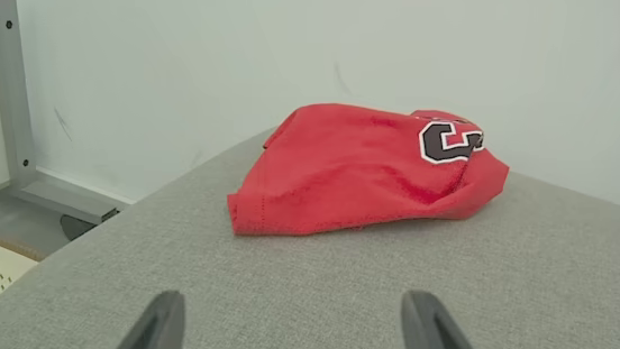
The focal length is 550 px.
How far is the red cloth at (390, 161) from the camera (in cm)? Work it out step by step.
Real size ≈ 18.4 cm
Opposite edges: (247, 176), (487, 151)
Size in the image = √((487 - 247)² + (176 - 151)²) = 241 px
Depth = focal length × real size / size in the image = 550 × 18.4 / 241 = 42.0 cm
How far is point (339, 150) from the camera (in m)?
0.41
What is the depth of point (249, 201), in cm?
35.5
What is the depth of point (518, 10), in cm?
59.2
